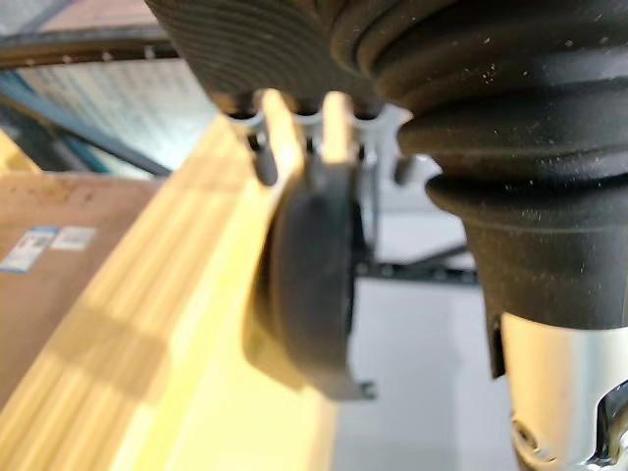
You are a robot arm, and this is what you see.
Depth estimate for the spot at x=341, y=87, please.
Looks like 9.4 centimetres.
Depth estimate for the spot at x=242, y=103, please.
Looks like 10.5 centimetres.
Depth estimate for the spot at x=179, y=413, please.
Looks like 10.2 centimetres.
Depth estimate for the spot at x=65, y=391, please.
Looks like 9.5 centimetres.
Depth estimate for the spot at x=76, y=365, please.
Looks like 10.0 centimetres.
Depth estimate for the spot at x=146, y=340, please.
Looks like 10.3 centimetres.
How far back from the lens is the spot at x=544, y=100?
Roughly 4.5 centimetres.
